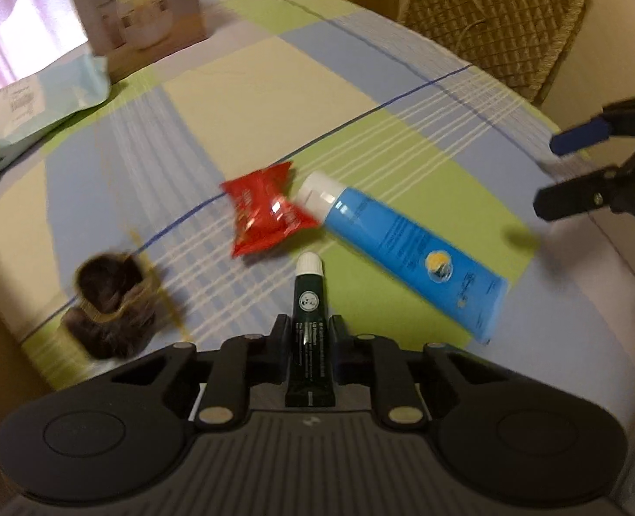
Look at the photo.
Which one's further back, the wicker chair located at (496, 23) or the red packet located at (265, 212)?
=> The wicker chair is further.
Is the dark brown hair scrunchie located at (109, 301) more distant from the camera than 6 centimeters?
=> yes
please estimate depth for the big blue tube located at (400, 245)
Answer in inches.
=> The depth is 6.8 inches.
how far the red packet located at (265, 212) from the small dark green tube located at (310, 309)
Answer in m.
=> Straight line: 0.060 meters.
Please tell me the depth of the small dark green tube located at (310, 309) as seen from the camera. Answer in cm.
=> 14.7 centimeters from the camera.
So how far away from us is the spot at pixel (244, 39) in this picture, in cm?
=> It's 30.6 centimeters away.
